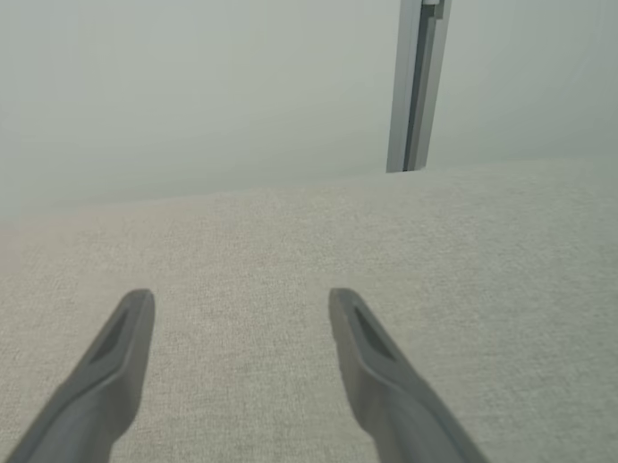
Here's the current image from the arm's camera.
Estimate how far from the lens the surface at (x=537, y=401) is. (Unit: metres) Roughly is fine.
0.20m
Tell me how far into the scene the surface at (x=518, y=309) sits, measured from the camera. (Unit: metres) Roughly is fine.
0.25m
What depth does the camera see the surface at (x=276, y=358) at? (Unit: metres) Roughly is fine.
0.22m
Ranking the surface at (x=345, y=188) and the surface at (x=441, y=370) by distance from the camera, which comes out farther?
the surface at (x=345, y=188)
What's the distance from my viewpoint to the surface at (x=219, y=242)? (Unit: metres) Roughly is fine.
0.32m
